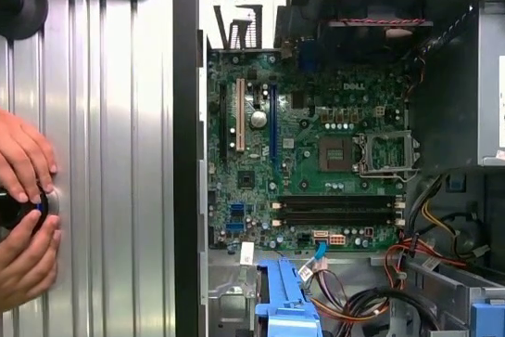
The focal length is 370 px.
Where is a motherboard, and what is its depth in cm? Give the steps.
Pixel: (310, 149)
Edges: (310, 71), (310, 249)
Size in pixels = 249 − 71 = 178 px
Real size ≈ 21.9 cm
Distance = focal length × real size / size in pixels = 370 × 21.9 / 178 = 45.5 cm
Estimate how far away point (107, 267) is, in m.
0.477
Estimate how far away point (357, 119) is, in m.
0.445
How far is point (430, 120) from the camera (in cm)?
40.1
